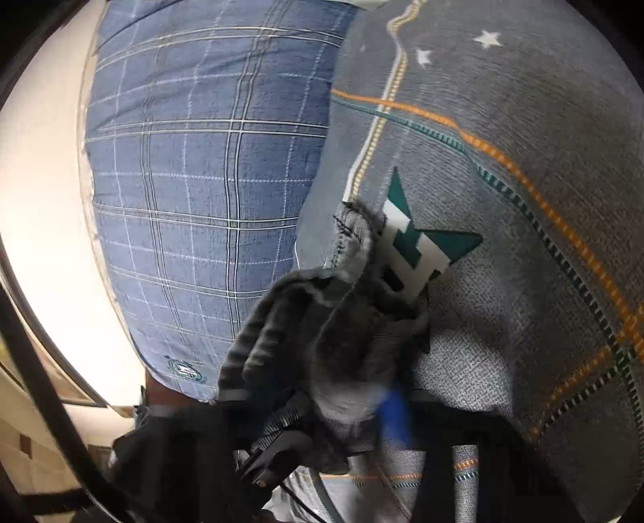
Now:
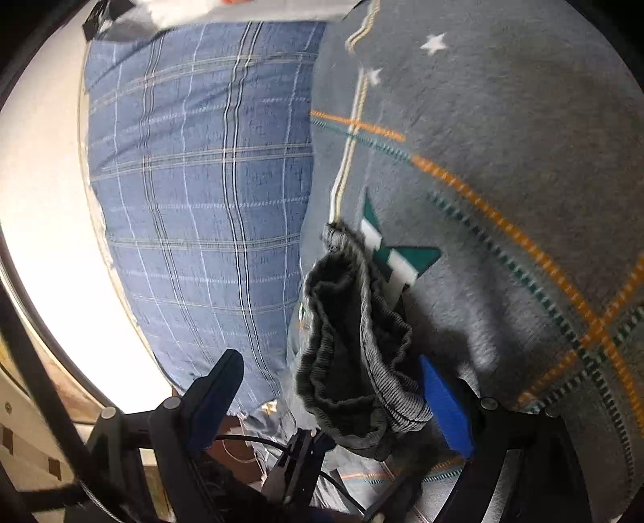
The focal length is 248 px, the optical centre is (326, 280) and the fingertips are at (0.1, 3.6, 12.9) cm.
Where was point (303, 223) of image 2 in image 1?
[303, 207]
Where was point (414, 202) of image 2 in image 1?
[455, 185]
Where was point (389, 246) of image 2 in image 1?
[419, 229]
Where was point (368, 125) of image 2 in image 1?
[403, 105]
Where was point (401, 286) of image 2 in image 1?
[429, 272]
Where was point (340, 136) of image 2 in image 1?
[366, 115]
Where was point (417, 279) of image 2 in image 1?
[450, 265]
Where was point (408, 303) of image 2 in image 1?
[435, 291]
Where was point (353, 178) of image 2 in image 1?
[379, 157]
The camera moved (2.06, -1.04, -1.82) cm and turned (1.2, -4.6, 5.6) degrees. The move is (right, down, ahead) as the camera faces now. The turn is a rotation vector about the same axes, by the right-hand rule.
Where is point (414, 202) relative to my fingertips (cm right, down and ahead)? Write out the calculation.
Same point in image 1: (455, 185)
Lens distortion: too large to triangulate
Depth by eye ≈ 11.5 cm
Right of the camera ≈ 4.4 cm
Down from the camera ≈ -3.9 cm
Offset = (right, down, depth) − fingertips = (4.4, -3.9, 11.5) − (0.1, 3.6, 12.9) = (4.3, -7.5, -1.4) cm
Between the fingers? no
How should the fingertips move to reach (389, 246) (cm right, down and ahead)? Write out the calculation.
Same point in image 1: (419, 229)
Lens distortion: small
With the camera's turn undone = (419, 229) rotated by (-1.2, 4.6, -5.6) degrees = (437, 223)
Parallax in x = 437 − 389 = 48 px
Pixels from centre = 437 − 326 = 111 px
Depth = (focal length × move right − pixels from centre × move ahead) / parallax = (248 × 2.06 − 111 × (-1.82)) / 48 = (510.88 − (-202.02)) / 48 = 712.9 / 48 = 14.9 cm
Right of the camera = (x − centre x) × depth / focal length = (389 − 326) × 14.9 / 248 = 3.8 cm
Down from the camera = (y − centre y) × depth / focal length = (246 − 280) × 14.9 / 248 = -2.0 cm
Offset = (right, down, depth) − fingertips = (3.8, -2.0, 14.9) − (0.1, 3.6, 12.9) = (3.7, -5.6, 2.0) cm
Between the fingers? no
